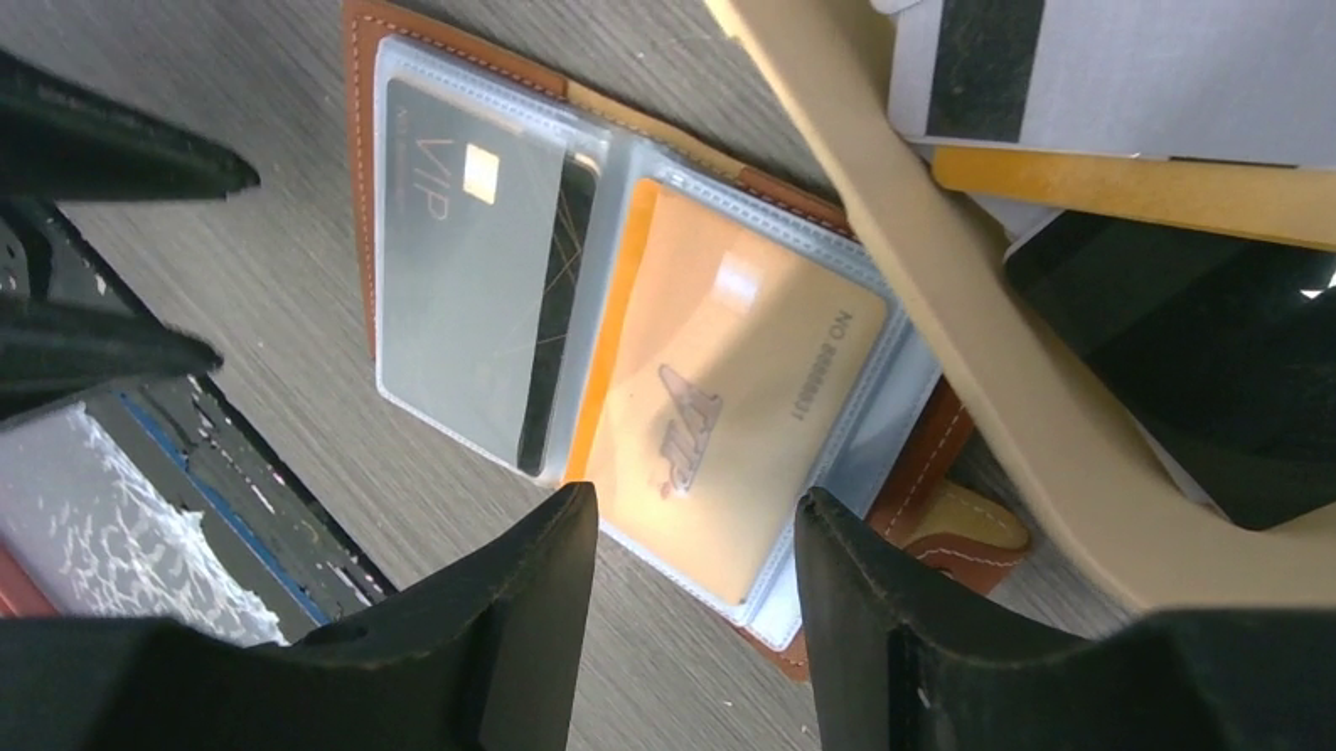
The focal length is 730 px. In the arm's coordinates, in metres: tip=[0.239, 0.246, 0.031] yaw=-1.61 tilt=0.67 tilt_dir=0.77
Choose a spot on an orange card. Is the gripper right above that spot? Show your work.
Orange card: pixel (733, 413)
Going straight down, the gripper lands at: (713, 480)
Gap right in the picture ~ 0.004 m
Gap up in the picture ~ 0.017 m
Picture right, in the arm's axes = (cos(yaw), sin(yaw)) = (cos(-1.61), sin(-1.61)) = (-0.039, -0.999)
Picture up, in the arm's axes = (-sin(yaw), cos(yaw)) = (0.999, -0.039)
Move = gap right * picture right + gap up * picture up = 0.004 * (-0.039, -0.999) + 0.017 * (0.999, -0.039) = (0.017, -0.005) m
New position = tip + move = (0.239, 0.246) + (0.017, -0.005) = (0.256, 0.241) m
Length of the move = sqrt(0.017**2 + (-0.005)**2) = 0.018 m
Lined up (within 0.02 m)? 0.018 < 0.02, so yes
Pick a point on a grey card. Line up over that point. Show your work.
Grey card: pixel (464, 270)
Going straight down, the gripper lands at: (713, 480)
Gap right in the picture ~ -0.064 m
Gap up in the picture ~ 0.039 m
Picture right, in the arm's axes = (cos(yaw), sin(yaw)) = (cos(-1.61), sin(-1.61)) = (-0.039, -0.999)
Picture up, in the arm's axes = (-sin(yaw), cos(yaw)) = (0.999, -0.039)
Move = gap right * picture right + gap up * picture up = -0.064 * (-0.039, -0.999) + 0.039 * (0.999, -0.039) = (0.041, 0.062) m
New position = tip + move = (0.239, 0.246) + (0.041, 0.062) = (0.280, 0.308) m
Length of the move = sqrt(0.041**2 + 0.062**2) = 0.074 m
Lined up already (within 0.02 m)? 0.074 >= 0.02, so no
